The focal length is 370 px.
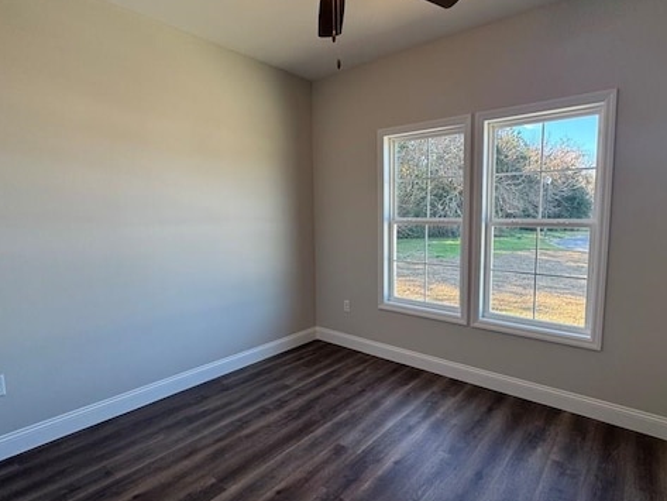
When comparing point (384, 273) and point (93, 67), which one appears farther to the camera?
point (384, 273)

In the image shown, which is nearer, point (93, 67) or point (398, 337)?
point (93, 67)

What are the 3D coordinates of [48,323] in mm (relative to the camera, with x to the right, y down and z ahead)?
(-1654, 435, 2440)

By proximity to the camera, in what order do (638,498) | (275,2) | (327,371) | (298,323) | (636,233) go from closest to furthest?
(638,498) → (636,233) → (275,2) → (327,371) → (298,323)

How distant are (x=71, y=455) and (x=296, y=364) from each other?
1.59 m

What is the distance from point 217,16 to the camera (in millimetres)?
2641

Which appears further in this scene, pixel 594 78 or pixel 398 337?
pixel 398 337

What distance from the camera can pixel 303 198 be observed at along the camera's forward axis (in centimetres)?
384

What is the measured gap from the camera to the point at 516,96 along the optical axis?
8.02ft

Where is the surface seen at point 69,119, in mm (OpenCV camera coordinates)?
(-1544, -782, 2451)

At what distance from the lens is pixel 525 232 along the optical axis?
100 inches

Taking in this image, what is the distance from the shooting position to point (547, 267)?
2468 millimetres

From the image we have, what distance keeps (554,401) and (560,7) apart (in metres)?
2.59

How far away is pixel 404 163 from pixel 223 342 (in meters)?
2.19

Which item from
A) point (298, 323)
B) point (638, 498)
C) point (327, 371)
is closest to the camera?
point (638, 498)

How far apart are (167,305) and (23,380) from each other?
0.85m

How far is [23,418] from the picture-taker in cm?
238

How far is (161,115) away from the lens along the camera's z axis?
284 cm

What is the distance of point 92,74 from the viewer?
8.25ft

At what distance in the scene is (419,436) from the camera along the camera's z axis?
2.22 metres

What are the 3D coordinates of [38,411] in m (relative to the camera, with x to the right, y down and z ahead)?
(-1.70, 0.95, 2.43)

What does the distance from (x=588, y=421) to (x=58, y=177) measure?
360 cm

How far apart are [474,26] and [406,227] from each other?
1.62m
